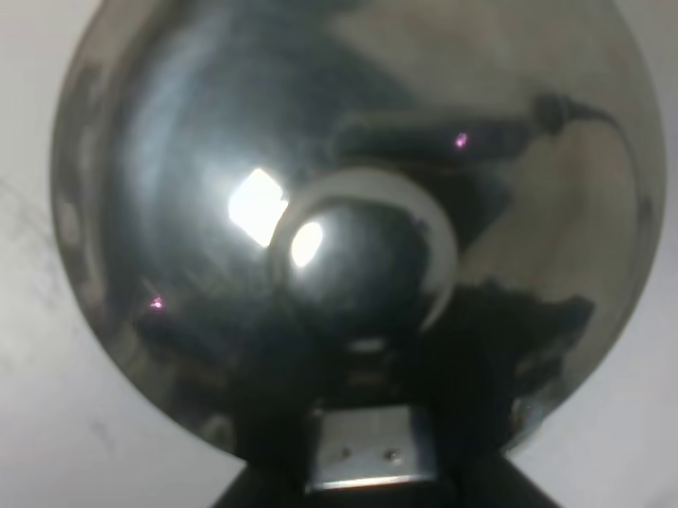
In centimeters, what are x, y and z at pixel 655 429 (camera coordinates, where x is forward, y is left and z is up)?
(30.3, -14.6, -8.1)

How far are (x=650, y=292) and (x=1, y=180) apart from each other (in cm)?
28.1

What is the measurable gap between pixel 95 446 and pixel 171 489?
0.124ft

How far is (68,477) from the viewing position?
11.15 inches

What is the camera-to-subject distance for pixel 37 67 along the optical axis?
259mm

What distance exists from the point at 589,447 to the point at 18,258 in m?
0.265

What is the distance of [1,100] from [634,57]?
10.13 inches

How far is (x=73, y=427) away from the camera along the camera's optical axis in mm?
280

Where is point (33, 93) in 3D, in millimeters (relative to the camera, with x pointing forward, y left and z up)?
(260, 123, 65)

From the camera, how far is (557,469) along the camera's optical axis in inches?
11.88

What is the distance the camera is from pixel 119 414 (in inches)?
11.07

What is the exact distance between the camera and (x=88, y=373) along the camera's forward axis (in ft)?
0.910

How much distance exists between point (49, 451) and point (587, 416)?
0.240m

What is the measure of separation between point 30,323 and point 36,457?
0.060 m

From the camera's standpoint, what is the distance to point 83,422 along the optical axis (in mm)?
280

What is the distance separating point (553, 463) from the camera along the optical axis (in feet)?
0.988

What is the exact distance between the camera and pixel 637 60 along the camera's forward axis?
0.888 feet

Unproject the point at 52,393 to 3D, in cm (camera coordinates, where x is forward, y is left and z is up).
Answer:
(27.8, 12.3, -5.9)
